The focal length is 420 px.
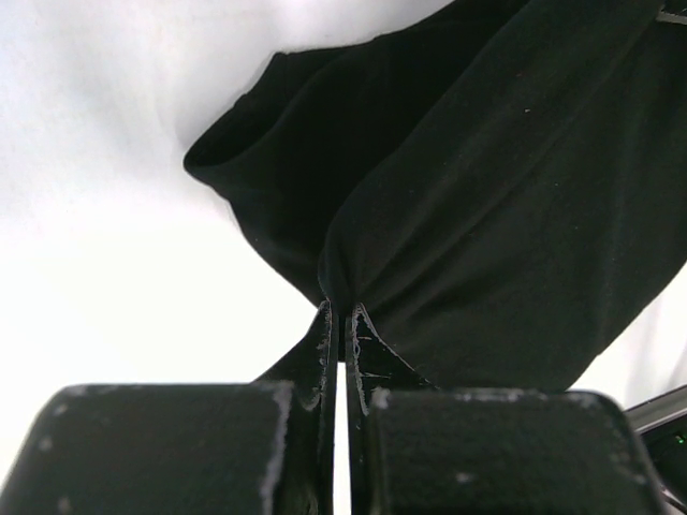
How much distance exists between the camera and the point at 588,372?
364 mm

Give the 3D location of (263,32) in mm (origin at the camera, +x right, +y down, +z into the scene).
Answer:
(-34, -94, 171)

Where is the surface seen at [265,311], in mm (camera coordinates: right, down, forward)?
(-45, 28, 230)

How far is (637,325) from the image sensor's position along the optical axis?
35.6 cm

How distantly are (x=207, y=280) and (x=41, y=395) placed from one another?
4.03 inches

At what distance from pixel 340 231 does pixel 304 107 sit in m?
0.07

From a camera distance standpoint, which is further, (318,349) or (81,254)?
(81,254)

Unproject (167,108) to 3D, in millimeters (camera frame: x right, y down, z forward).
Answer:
(-74, -63, 172)

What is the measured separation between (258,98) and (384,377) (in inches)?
5.54

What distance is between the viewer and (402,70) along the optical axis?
189 mm

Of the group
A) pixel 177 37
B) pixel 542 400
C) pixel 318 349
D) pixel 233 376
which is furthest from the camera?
pixel 233 376

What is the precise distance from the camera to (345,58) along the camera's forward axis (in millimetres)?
181

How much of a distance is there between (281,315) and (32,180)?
0.424 feet

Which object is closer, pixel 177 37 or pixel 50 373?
pixel 177 37

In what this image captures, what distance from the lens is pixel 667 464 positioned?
17.35 inches

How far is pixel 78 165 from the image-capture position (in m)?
0.17

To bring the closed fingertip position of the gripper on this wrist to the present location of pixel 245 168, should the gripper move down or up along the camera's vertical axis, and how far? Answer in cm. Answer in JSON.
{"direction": "up", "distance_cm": 5.7}

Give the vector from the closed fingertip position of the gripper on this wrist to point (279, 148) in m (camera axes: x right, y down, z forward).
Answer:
(-0.027, -0.066, 0.032)

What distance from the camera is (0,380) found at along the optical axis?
0.20 m

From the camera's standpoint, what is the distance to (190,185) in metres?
0.19

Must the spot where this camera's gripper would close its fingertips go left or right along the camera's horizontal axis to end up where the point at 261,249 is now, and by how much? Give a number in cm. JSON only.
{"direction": "left", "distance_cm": 3.9}

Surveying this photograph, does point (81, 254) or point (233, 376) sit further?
point (233, 376)

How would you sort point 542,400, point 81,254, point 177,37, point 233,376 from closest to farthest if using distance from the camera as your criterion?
point 542,400 < point 177,37 < point 81,254 < point 233,376

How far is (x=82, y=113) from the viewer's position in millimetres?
164

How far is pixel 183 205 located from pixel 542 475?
0.19m

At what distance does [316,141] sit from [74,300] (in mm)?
135

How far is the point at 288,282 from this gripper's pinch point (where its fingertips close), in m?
0.08
